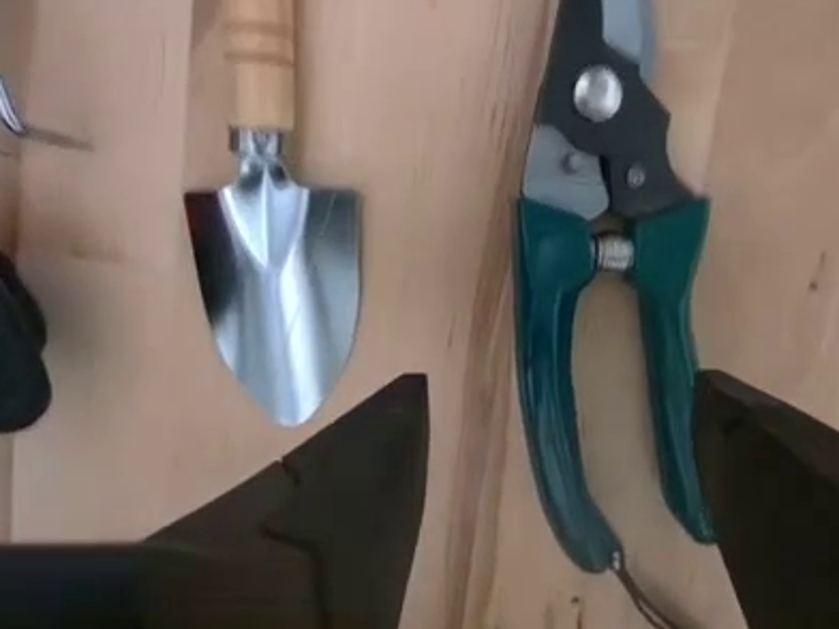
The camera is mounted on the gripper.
After a left-right flip of the image, is the green-handled pruning shears at (670, 289) to the left or right of the wooden-handled trowel at (275, 215)?
=> Left.
If a robot told to pick up whichever of the wooden-handled trowel at (275, 215) or the green-handled pruning shears at (670, 289) is on the left grabbed the wrong one, which did it grab?
=> The green-handled pruning shears.
